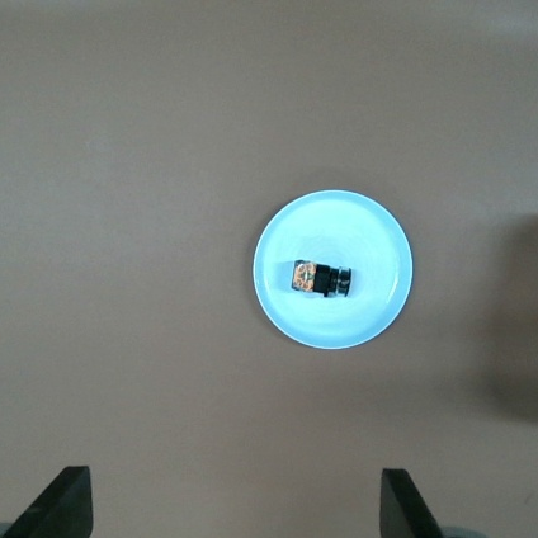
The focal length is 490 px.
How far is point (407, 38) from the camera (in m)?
0.566
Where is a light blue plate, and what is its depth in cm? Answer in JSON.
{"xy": [329, 227], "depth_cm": 58.3}
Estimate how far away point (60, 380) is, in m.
0.611
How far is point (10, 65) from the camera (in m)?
0.575
